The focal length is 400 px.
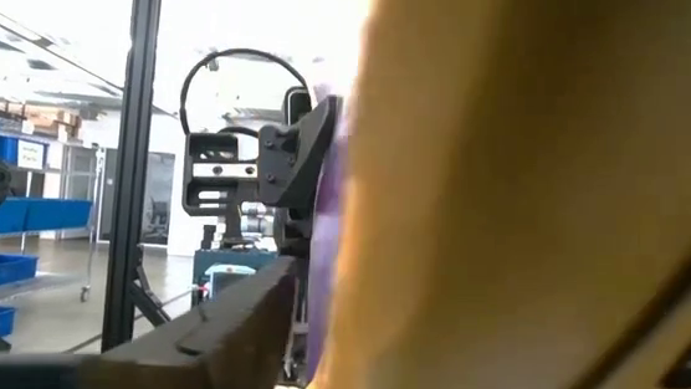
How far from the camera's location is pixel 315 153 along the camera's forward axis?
0.236 meters

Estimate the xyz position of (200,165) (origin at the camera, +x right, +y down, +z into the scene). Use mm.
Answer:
(-95, -19, 268)

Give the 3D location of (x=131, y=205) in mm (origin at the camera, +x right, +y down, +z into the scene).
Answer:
(-341, 18, 647)

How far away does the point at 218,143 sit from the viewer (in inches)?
10.82

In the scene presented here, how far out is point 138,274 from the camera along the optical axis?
64.9cm

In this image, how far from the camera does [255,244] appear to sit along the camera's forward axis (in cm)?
286.3

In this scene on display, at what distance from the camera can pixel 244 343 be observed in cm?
7.2

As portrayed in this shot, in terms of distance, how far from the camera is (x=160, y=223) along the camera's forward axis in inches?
210.93

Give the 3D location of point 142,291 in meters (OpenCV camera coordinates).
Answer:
(-0.323, 0.155, 0.643)

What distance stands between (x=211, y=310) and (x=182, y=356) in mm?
15

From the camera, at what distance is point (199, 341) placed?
6.1cm

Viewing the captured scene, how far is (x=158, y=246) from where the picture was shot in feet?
17.367

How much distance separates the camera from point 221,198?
0.902 feet
